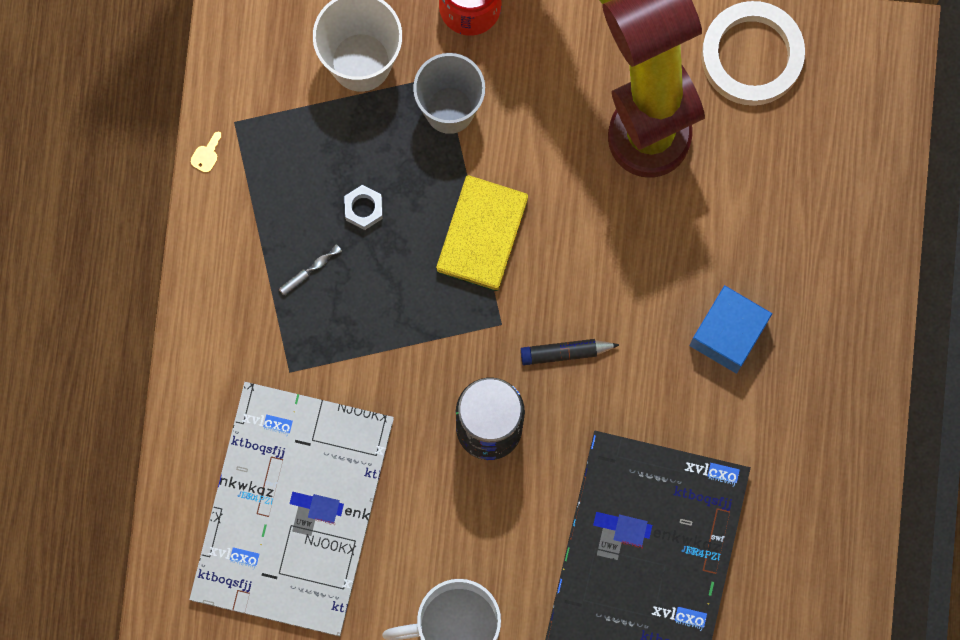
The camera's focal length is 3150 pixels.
- Give me the range from the camera to the jar at <489, 418>.
- Around 3.13m.
- What is the depth value of the block at <730, 329>?
- Around 3.24m.
- Taking depth into account, what's the distance between the block at <730, 329> and the jar at <489, 418>?
- Around 0.29m.
- Straight-line distance, the cup at <449, 91> to the spot at pixel <246, 443>?
- Around 0.43m.
- What depth does the camera see the spot at pixel <326, 13> at?
- Around 3.24m.
- Tell me how far into the scene the spot at pixel <441, 622> sits, measured from the camera.
- Around 3.25m.
- From where this photo was taken, how far away is the cup at <449, 91>?
- Around 3.33m.
